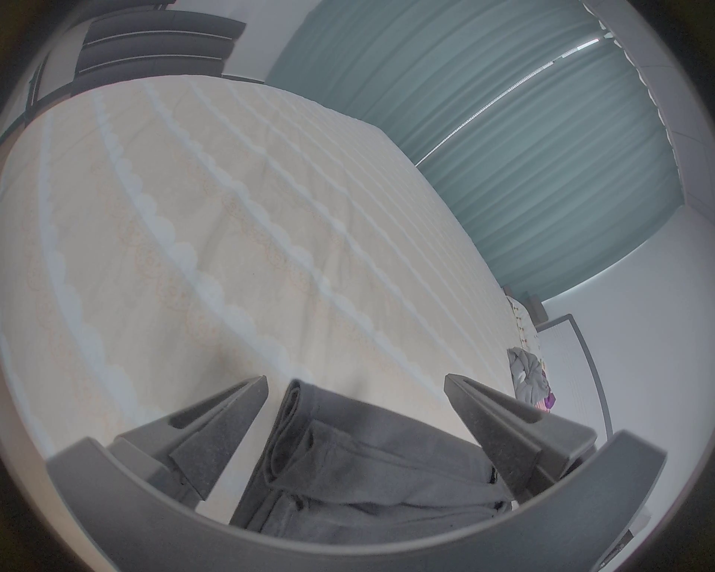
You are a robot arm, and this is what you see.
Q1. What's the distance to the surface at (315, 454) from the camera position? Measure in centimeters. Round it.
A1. 10 cm.

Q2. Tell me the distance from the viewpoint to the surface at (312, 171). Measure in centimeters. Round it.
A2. 25 cm.

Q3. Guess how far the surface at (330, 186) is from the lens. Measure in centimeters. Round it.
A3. 26 cm.

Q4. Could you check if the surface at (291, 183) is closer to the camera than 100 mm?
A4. No.

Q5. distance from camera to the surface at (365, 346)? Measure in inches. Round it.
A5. 7 in.

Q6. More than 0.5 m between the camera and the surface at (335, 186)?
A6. No.

